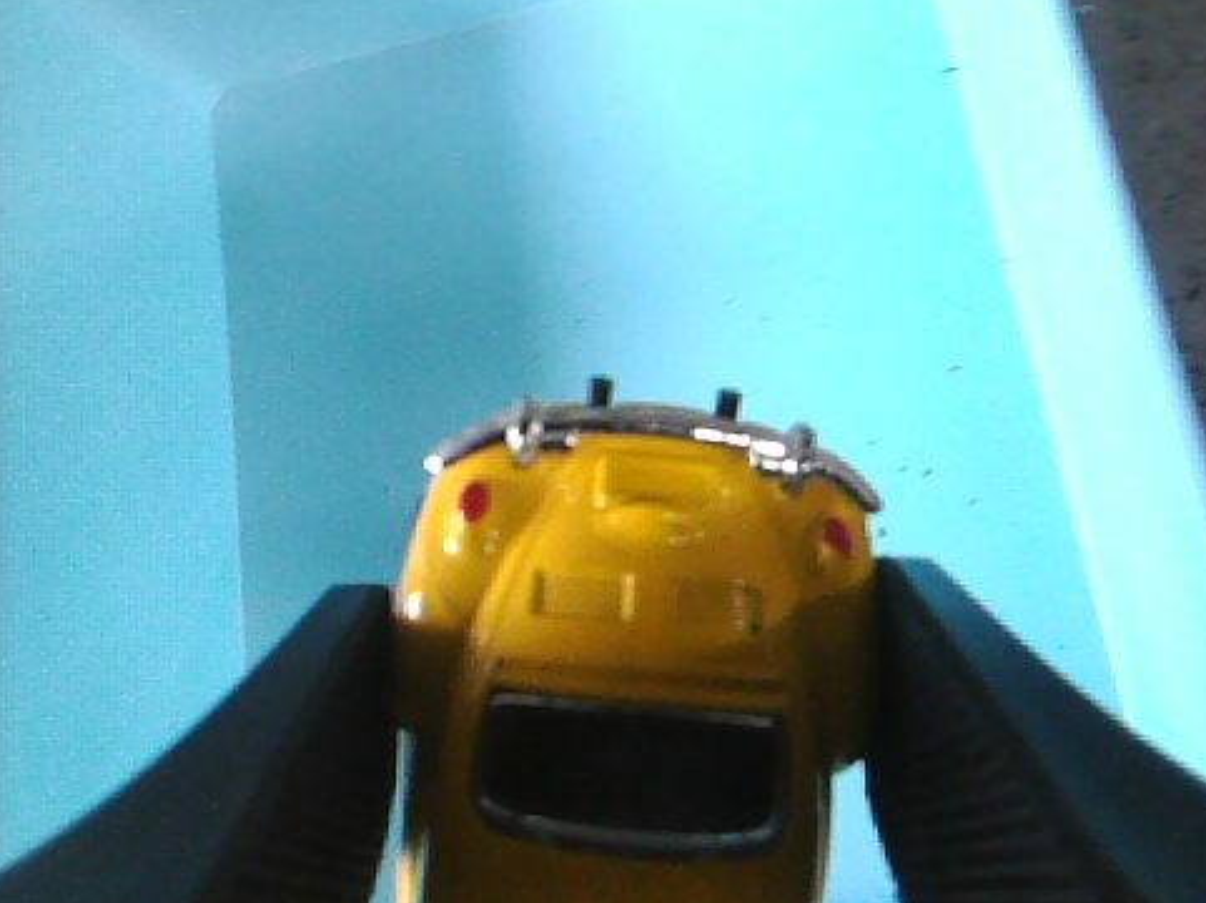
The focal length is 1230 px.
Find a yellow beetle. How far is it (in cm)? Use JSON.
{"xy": [638, 593], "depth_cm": 9.5}
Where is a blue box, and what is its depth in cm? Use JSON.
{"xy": [364, 116], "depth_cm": 37.3}
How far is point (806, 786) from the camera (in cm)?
9.7
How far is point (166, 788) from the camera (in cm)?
7.7
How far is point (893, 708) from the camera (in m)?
0.107
